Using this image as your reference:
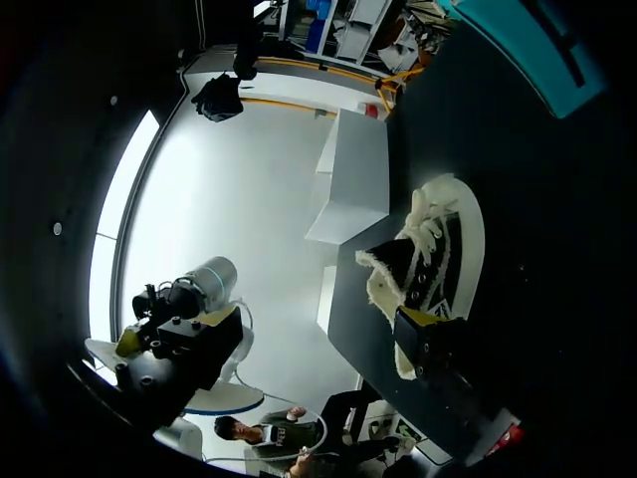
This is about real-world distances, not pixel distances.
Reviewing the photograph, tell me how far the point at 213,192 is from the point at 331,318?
1.437 metres

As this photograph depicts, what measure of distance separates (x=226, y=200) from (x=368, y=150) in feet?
4.708

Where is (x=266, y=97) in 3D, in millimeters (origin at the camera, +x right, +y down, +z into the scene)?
(-608, -1594, 1951)

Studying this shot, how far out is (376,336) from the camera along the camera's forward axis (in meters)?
0.392

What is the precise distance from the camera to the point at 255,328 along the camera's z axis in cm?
148.4

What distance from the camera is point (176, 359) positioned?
0.054 meters

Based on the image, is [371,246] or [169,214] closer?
[371,246]

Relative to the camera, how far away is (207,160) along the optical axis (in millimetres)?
1618

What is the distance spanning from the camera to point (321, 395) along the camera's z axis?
1.480 metres

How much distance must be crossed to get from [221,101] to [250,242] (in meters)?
1.100

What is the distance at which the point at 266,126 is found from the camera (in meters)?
1.745

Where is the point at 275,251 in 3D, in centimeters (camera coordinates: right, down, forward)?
(-34.6, 11.1, 161.3)

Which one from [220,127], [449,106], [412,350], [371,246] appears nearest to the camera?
[412,350]

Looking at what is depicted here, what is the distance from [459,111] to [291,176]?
1592 millimetres

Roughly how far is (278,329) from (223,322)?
1.610 m

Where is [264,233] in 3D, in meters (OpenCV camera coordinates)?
(-0.436, -0.028, 1.617)

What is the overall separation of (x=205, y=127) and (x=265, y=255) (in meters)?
1.423

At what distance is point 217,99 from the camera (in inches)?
43.28

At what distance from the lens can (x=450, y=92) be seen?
243 mm

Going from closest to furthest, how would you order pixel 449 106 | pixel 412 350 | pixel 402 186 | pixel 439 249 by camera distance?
pixel 412 350 < pixel 439 249 < pixel 449 106 < pixel 402 186

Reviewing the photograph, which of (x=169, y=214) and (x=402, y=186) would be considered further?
(x=169, y=214)

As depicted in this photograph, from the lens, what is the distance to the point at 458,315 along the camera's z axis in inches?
7.14

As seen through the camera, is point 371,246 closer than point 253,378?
Yes
